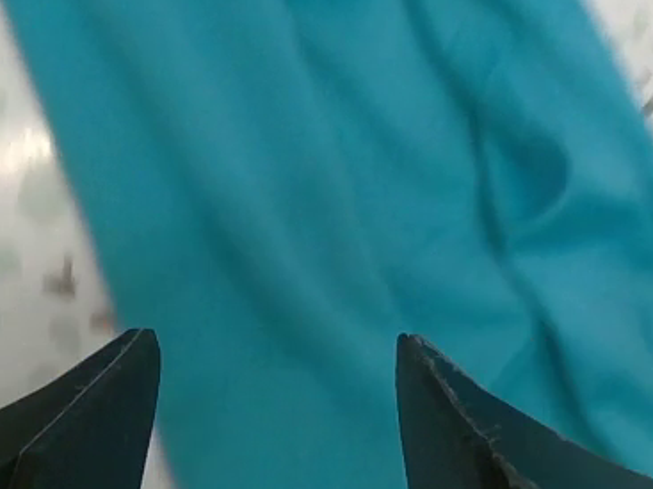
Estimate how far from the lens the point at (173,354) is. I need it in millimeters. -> 220 millimeters.
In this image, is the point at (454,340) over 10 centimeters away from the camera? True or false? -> True.
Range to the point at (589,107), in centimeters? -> 27.3 centimeters.
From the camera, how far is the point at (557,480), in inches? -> 3.0 inches.
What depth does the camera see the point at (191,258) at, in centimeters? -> 22.2 centimeters.
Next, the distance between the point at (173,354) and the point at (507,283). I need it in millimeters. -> 131 millimeters.
